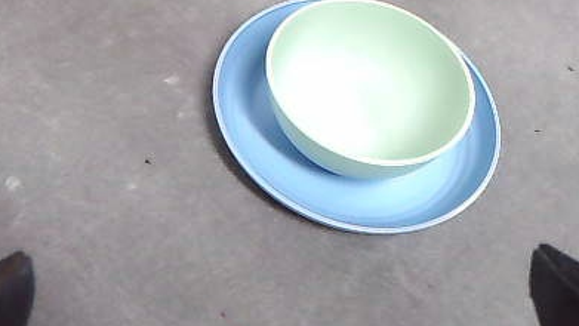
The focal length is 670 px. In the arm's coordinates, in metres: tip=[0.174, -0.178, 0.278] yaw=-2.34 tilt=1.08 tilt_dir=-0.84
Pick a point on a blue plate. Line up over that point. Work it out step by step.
Blue plate: at (416, 200)
Spot straight below the gripper: below the picture
Gap right in the picture ≈ 0.120 m
Gap up in the picture ≈ 0.185 m
Picture right, in the arm's axes = (cos(yaw), sin(yaw)) = (cos(-2.34), sin(-2.34)) = (-0.696, -0.718)
Picture up, in the arm's axes = (-sin(yaw), cos(yaw)) = (0.718, -0.696)
Move = gap right · picture right + gap up · picture up = 0.120 · (-0.696, -0.718) + 0.185 · (0.718, -0.696) = (0.049, -0.215) m
Target = tip + move = (0.174, -0.178) + (0.049, -0.215) = (0.223, -0.393) m
Length of the move = √(0.049² + (-0.215)²) = 0.221 m
Lined up to begin with (within 0.02 m)? 0.221 ≥ 0.02, so no
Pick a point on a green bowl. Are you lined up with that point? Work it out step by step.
Green bowl: at (370, 86)
Spot straight below the gripper: below the picture
Gap right in the picture ≈ 0.099 m
Gap up in the picture ≈ 0.286 m
Picture right, in the arm's axes = (cos(yaw), sin(yaw)) = (cos(-2.34), sin(-2.34)) = (-0.696, -0.718)
Picture up, in the arm's axes = (-sin(yaw), cos(yaw)) = (0.718, -0.696)
Move = gap right · picture right + gap up · picture up = 0.099 · (-0.696, -0.718) + 0.286 · (0.718, -0.696) = (0.136, -0.270) m
Target = tip + move = (0.174, -0.178) + (0.136, -0.270) = (0.310, -0.448) m
Length of the move = √(0.136² + (-0.270)²) = 0.302 m
Lined up (within 0.02 m)? 0.302 ≥ 0.02, so no
